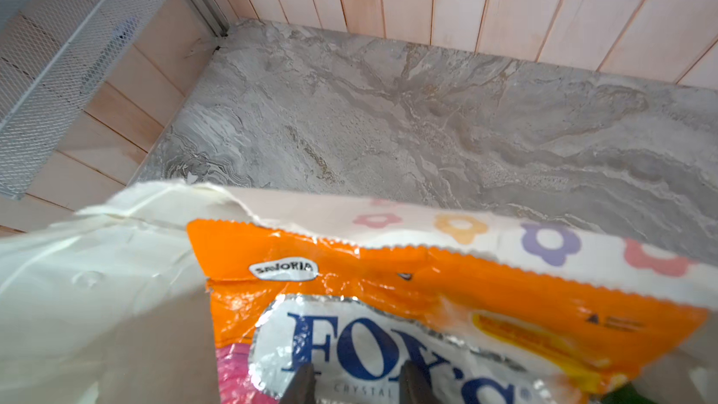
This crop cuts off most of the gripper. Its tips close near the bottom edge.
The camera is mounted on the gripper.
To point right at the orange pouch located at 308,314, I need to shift 0.017m left and 0.018m up.
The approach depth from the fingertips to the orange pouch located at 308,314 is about 0.009m.
